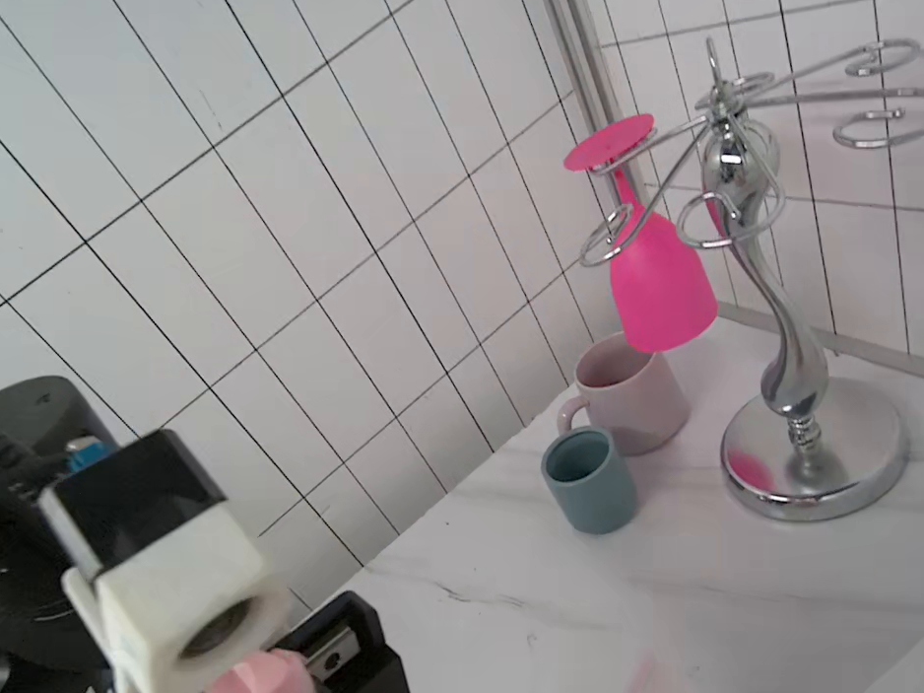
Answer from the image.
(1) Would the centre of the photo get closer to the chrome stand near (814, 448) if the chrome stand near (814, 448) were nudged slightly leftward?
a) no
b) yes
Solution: b)
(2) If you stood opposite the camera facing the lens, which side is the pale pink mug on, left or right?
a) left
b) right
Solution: a)
